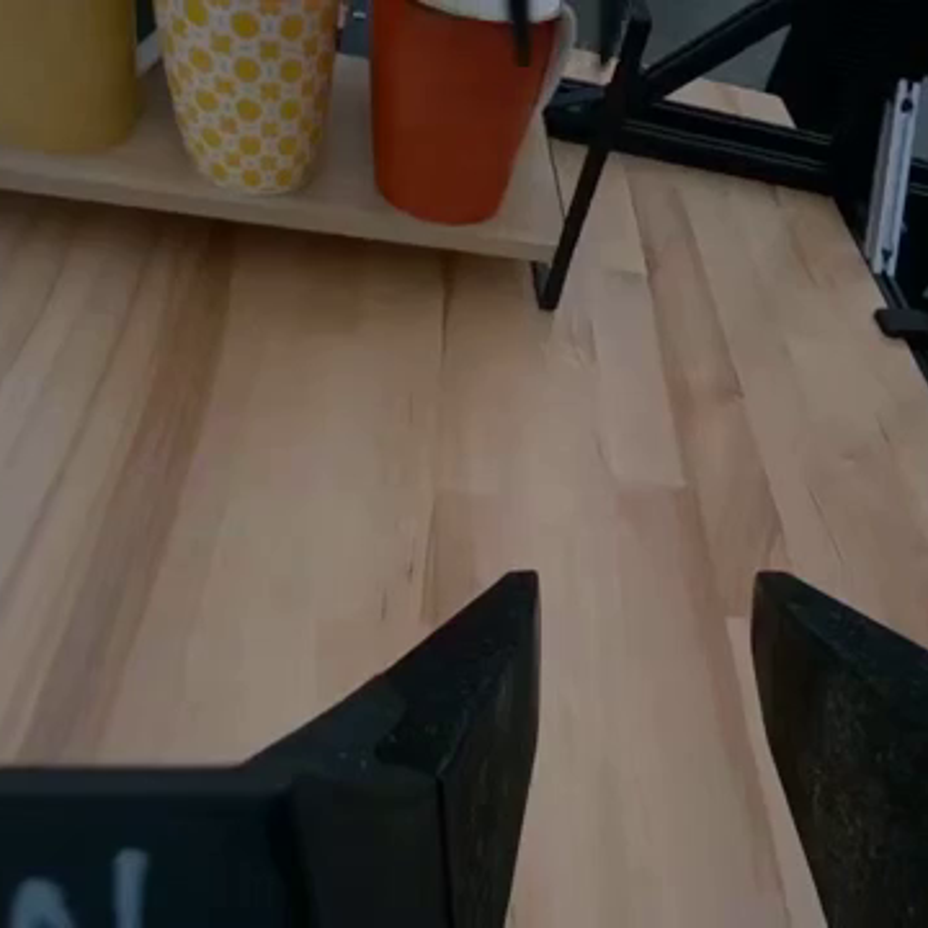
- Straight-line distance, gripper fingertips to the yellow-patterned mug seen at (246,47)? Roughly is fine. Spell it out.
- three hundred eighty-six millimetres
